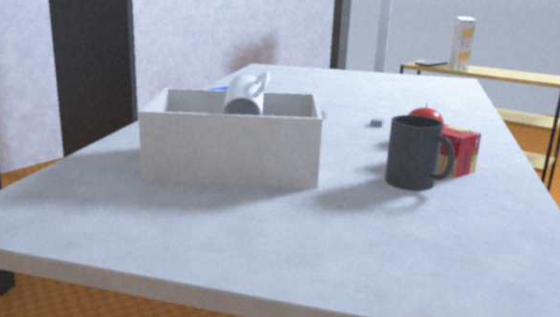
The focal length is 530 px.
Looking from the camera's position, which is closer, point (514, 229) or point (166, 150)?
point (514, 229)

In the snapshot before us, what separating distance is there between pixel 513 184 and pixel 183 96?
0.631m

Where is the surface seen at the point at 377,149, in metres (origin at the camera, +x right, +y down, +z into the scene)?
(0.204, -0.020, 1.125)

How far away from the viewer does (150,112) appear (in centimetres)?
86.0

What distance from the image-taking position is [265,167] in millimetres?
887

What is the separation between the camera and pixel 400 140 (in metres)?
0.893

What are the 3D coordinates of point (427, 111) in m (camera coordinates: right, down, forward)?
(0.312, -0.100, 1.145)

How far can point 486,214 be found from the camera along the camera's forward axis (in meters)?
0.828

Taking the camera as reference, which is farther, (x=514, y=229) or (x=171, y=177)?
(x=171, y=177)

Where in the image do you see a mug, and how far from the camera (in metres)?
(248, 91), 0.900 metres

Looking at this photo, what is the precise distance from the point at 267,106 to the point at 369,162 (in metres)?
0.226

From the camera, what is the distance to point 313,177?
0.892 meters

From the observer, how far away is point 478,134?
3.217 feet

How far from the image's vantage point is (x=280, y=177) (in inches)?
35.15

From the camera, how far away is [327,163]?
1.024 m

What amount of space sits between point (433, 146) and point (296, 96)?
28.9 centimetres

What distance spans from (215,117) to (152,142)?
116 mm
